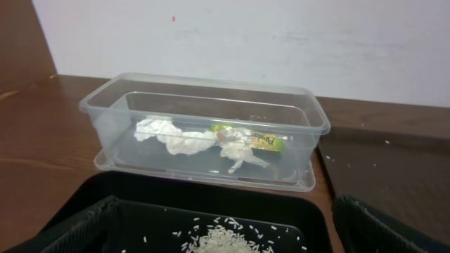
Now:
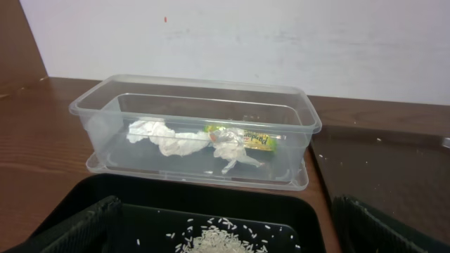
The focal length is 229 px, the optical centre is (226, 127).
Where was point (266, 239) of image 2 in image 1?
[272, 240]
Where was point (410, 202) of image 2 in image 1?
[419, 206]
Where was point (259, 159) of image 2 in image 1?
[266, 160]
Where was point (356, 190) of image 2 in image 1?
[363, 192]
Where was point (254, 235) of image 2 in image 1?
[260, 236]
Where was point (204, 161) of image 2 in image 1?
[210, 160]
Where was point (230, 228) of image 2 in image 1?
[237, 227]
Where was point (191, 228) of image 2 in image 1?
[197, 226]
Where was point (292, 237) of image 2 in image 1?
[298, 238]
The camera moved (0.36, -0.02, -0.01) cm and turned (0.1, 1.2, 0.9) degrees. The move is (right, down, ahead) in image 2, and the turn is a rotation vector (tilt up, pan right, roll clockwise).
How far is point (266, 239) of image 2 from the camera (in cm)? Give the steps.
In image 1: (272, 240)
Lens distortion: small
Without the rotation = (272, 240) rotated by (-0.1, -1.2, -0.9) degrees = (269, 239)
Disparity in x = 269 - 266 = 3 px, too small to triangulate
Estimated depth ≈ 25.8 cm
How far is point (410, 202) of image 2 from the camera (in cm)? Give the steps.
In image 1: (419, 206)
Lens distortion: small
Without the rotation = (419, 206) rotated by (-0.1, -1.2, -0.9) degrees = (412, 202)
Disparity in x = 412 - 410 = 2 px, too small to triangulate
Estimated depth ≈ 31.3 cm
